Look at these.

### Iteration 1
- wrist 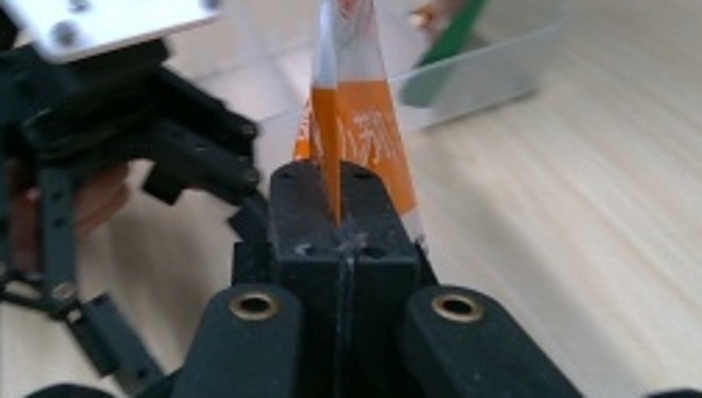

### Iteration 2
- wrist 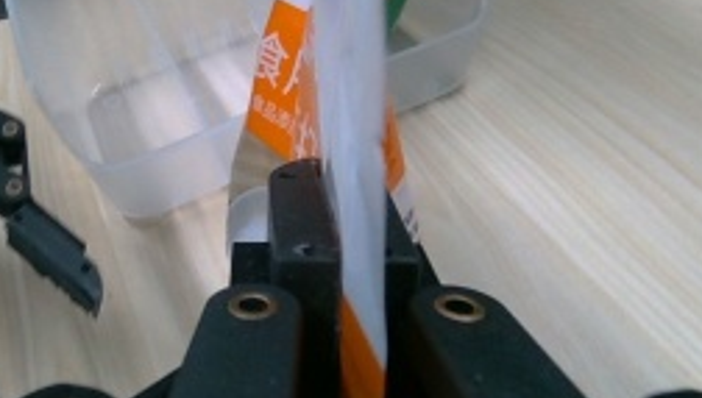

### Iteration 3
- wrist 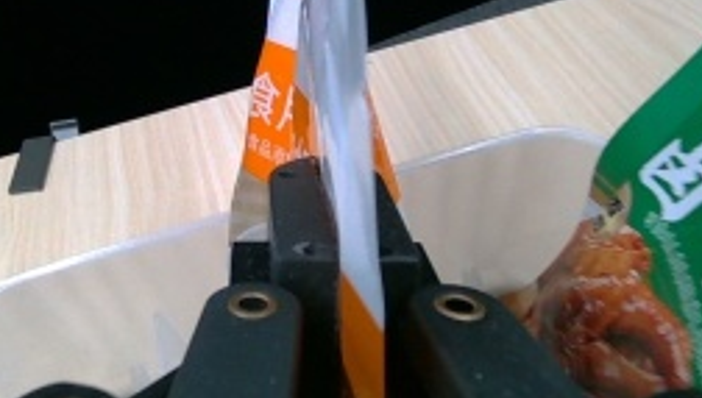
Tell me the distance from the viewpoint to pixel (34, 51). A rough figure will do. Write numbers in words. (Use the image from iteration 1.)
Nineteen centimetres
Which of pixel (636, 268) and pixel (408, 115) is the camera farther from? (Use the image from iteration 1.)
Pixel (408, 115)
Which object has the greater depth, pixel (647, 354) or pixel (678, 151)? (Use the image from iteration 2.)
Pixel (678, 151)
